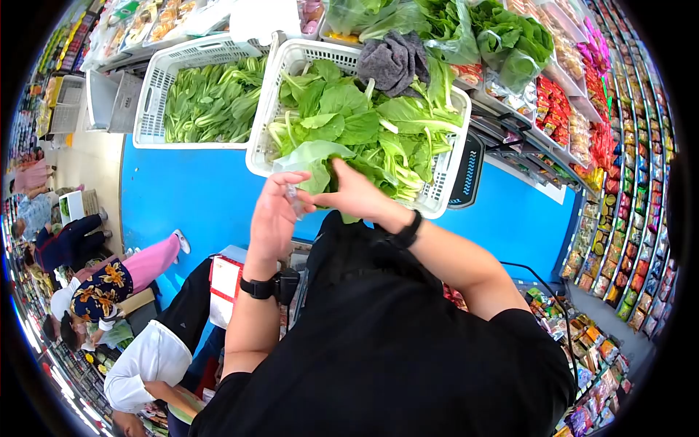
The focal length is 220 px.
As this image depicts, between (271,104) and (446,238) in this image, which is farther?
(271,104)

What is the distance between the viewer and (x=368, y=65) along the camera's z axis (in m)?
0.510

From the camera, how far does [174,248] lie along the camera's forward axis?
1402 millimetres

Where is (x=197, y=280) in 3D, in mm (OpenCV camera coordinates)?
(-979, 476, 1207)

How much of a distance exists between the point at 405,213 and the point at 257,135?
46.1 centimetres

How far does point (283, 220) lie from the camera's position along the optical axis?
366 mm

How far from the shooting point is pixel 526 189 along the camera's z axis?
1693 millimetres

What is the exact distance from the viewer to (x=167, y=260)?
4.285ft

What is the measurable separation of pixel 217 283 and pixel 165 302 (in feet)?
4.260

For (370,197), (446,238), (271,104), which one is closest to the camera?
(446,238)

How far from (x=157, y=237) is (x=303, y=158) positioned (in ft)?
6.421

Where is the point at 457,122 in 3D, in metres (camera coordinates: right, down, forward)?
(0.344, -0.266, 0.580)

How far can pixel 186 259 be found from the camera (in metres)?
1.650

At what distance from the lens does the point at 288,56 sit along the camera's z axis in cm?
56.7

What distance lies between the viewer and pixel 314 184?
48.3 centimetres

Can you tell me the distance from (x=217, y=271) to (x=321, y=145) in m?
1.095

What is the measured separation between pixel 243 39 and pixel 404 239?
2.615 ft

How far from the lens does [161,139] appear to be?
2.391 ft

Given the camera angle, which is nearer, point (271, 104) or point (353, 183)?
point (353, 183)

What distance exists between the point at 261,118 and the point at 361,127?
296 millimetres

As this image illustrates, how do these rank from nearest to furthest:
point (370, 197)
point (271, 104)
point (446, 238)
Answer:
point (446, 238)
point (370, 197)
point (271, 104)

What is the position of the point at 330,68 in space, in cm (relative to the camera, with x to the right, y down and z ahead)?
(-4.4, -44.9, 61.2)

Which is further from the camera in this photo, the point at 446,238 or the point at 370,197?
the point at 370,197
